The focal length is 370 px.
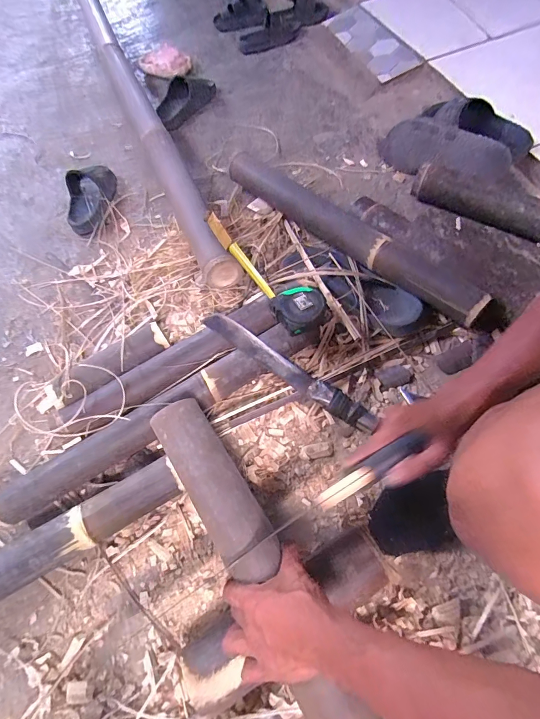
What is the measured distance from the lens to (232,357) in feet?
2.05

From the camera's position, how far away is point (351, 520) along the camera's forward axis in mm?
536

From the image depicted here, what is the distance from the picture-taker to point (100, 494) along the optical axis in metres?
0.54

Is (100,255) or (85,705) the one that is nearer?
(85,705)

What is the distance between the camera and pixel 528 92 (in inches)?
35.06

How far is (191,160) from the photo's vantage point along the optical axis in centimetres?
94.1

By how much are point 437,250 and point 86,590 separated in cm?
79.5

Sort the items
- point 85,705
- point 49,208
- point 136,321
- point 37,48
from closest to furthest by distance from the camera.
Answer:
point 85,705 < point 136,321 < point 49,208 < point 37,48

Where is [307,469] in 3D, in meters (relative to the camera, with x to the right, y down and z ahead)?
(0.059, 0.173, 0.579)

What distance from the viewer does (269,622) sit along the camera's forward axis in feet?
1.26

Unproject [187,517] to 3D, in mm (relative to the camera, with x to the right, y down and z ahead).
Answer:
(-125, 240, 561)

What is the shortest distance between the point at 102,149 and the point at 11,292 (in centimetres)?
48.8

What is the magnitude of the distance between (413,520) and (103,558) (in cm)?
45.3

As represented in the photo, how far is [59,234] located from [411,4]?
124.1cm

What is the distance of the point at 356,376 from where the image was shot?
2.081 ft

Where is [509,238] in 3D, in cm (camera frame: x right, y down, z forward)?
(47.6, -24.1, 73.4)

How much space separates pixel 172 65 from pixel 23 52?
0.58 metres

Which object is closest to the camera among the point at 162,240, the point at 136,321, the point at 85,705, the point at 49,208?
the point at 85,705

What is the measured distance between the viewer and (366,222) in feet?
2.34

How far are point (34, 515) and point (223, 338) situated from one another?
1.346 feet

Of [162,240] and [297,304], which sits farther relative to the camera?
[162,240]

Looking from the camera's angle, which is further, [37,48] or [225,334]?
[37,48]

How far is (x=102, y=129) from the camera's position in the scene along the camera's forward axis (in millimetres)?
1056
